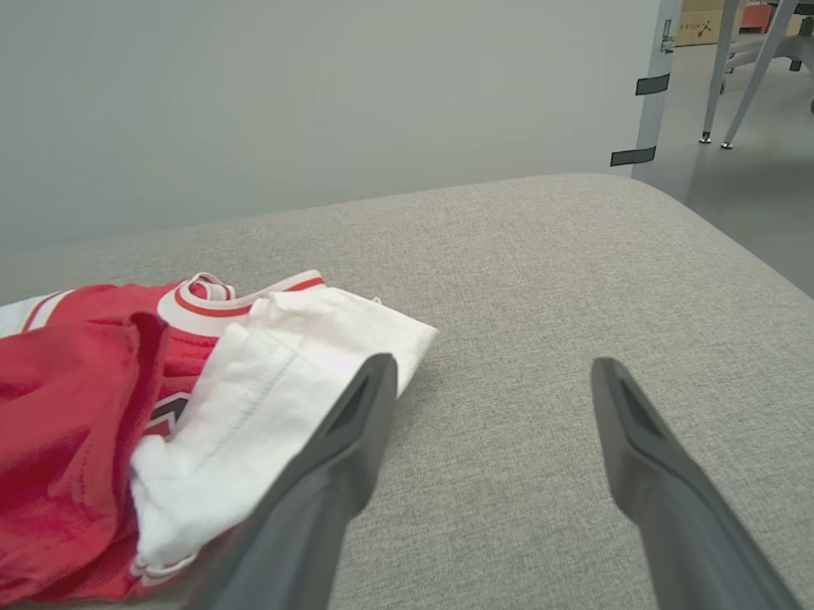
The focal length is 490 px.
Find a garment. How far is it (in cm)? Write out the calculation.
Position in the image: (289, 357)
Endpoints: (135, 504), (382, 304)
Size in pixels = sqrt((382 - 135)**2 + (504 - 304)**2) = 318 px
True size ~ 11.6 cm
Depth = focal length * true size / size in pixels = 490 * 11.6 / 318 = 17.9 cm
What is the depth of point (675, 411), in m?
0.232
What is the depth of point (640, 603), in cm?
17.0
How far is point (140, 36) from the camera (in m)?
0.486
